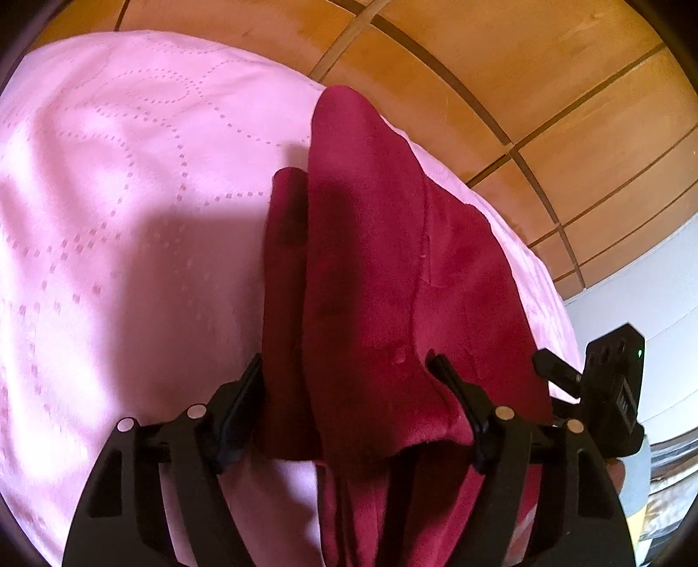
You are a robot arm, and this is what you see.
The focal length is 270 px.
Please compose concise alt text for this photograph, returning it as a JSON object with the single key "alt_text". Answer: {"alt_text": "A black robotic gripper holds a dark red piece of fabric above a pink cover with a stitched pattern."}
I'd like to know which is nearer the camera: point x=396, y=121 or the dark red garment seen at x=367, y=262. Answer: the dark red garment seen at x=367, y=262
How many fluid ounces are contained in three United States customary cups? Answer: Three United States customary cups contain 24 fluid ounces.
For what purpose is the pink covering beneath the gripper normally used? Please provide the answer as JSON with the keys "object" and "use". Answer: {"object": "pink quilted cover", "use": "It is normally spread over a bed to provide warmth and to protect or decorate it."}
How far away does the pink quilted bedcover seen at x=131, y=218 sit from the point where this was shot (cm)? Round it. Don't use digits. Answer: nine centimetres
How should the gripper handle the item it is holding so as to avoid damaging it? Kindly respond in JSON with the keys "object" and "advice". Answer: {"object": "dark red cloth item", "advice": "Maintain a gentle but secure grasp, lift it slowly, and avoid pulling sharply so that the fabric does not stretch or snag."}
